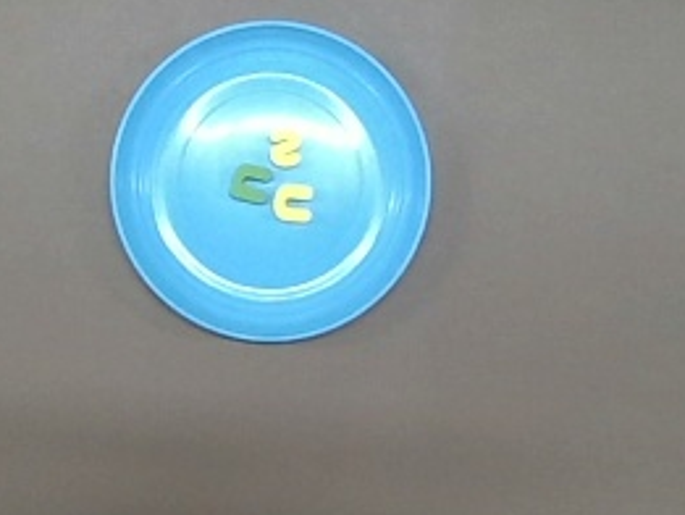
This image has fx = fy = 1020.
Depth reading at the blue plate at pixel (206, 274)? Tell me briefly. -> 63.7 cm from the camera.
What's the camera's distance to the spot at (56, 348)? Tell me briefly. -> 64.0 cm from the camera.
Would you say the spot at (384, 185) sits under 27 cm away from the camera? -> no
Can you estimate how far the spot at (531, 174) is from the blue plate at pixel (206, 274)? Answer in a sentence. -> I get 21.6 cm.
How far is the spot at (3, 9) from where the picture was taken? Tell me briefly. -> Somewhere near 62.3 cm.
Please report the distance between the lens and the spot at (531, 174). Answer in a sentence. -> The depth is 66.2 cm.
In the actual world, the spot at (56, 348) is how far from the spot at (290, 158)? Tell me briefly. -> Around 19.2 cm.
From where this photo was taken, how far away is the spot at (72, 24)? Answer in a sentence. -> I'd estimate 62.8 cm.
